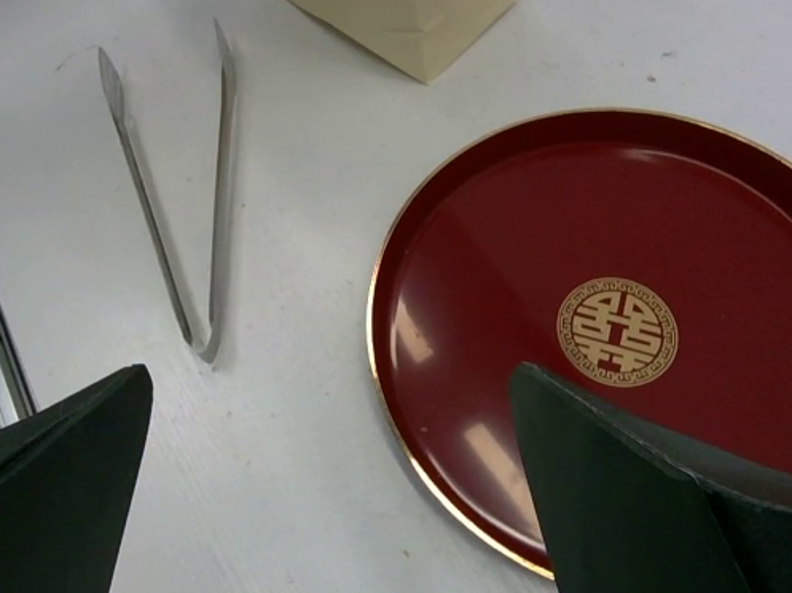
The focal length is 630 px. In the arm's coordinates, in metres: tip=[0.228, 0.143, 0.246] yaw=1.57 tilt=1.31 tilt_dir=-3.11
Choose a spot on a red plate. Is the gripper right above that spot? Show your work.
Red plate: pixel (633, 252)
Spot straight below the gripper: (386, 490)
Error right in the picture ≈ 0.164 m
Error up in the picture ≈ 0.142 m
Picture right, in the arm's axes = (cos(yaw), sin(yaw)) = (cos(1.57), sin(1.57)) = (0.001, 1.000)
Picture up, in the arm's axes = (-sin(yaw), cos(yaw)) = (-1.000, 0.001)
Move = error right × picture right + error up × picture up = 0.164 × (0.001, 1.000) + 0.142 × (-1.000, 0.001) = (-0.142, 0.164) m
Goal = tip + move = (0.228, 0.143) + (-0.142, 0.164) = (0.086, 0.307) m
Distance to move = √((-0.142)² + 0.164²) = 0.217 m
Lined up (within 0.02 m)? 0.217 ≥ 0.02, so no
